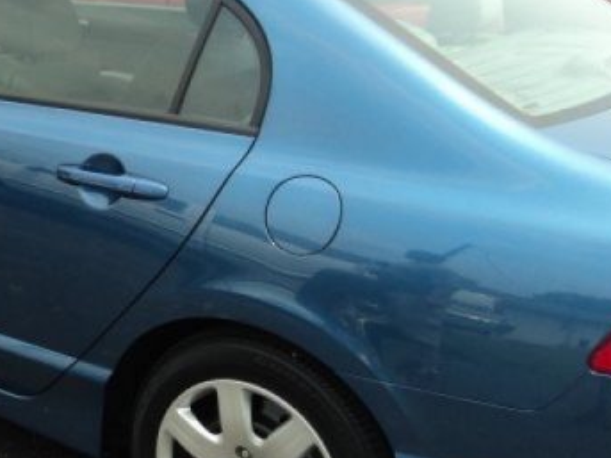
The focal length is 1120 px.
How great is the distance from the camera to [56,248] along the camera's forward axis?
2.62 metres

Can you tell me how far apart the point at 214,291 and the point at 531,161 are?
69 centimetres

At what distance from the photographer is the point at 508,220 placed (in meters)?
2.16

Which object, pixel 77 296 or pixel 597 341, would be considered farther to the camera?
pixel 77 296

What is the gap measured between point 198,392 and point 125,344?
0.21 meters

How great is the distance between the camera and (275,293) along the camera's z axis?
2307 millimetres

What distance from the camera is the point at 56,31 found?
113 inches

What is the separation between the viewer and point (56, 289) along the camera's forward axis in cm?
266

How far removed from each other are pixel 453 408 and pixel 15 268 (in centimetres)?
115

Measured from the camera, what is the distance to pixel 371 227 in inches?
88.2

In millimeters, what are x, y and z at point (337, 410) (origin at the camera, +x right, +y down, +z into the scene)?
(64, 372, 2319)

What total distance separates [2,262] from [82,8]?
27.1 inches

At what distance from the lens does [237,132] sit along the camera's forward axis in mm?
2449

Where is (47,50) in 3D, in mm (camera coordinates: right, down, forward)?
(-659, -456, 2826)

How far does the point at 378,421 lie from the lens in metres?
2.30

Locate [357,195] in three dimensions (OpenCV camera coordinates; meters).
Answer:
(0.10, -0.07, 2.28)

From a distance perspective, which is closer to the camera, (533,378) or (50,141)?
(533,378)

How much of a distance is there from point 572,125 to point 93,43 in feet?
3.84

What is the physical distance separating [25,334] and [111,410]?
0.96 ft

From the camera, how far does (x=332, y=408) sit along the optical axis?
7.62 feet
